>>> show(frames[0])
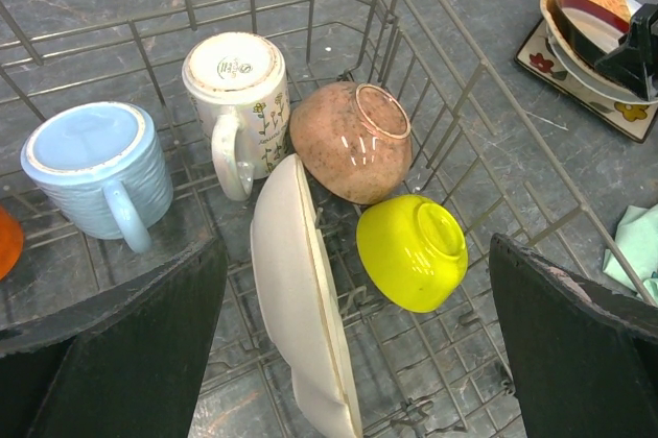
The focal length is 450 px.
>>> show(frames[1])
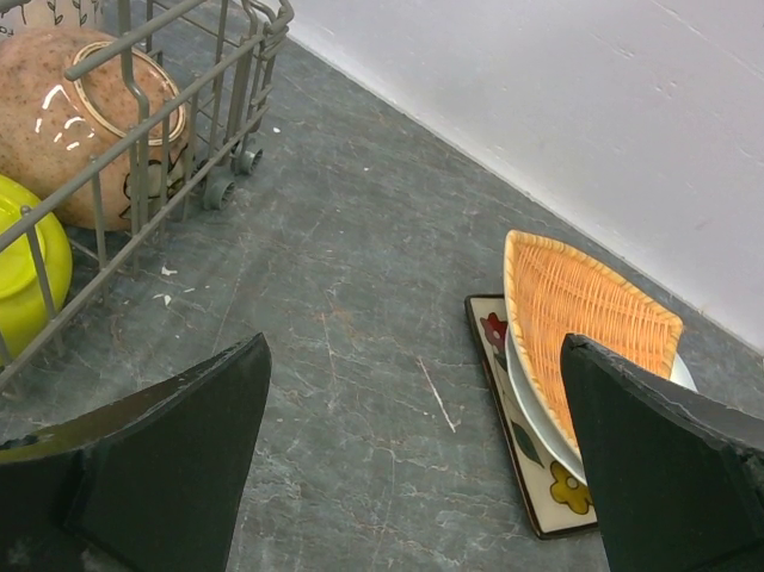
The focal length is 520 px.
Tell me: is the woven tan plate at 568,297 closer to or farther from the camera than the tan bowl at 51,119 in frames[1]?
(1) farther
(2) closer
(1) farther

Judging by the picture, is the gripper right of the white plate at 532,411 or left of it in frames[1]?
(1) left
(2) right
(1) left

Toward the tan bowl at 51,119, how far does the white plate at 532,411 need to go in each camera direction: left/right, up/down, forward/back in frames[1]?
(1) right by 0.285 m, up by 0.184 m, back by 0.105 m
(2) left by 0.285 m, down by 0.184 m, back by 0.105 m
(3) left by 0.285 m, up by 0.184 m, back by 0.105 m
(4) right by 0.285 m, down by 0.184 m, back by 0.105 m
(3) left by 0.285 m, up by 0.184 m, back by 0.105 m

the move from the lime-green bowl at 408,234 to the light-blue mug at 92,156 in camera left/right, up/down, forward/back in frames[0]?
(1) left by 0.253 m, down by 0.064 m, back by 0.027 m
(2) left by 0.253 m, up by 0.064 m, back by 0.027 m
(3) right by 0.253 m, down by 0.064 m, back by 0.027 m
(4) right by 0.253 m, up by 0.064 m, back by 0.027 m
(2) left by 0.253 m, up by 0.064 m, back by 0.027 m

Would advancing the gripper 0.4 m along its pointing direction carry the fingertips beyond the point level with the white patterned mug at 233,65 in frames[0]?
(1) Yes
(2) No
(1) Yes

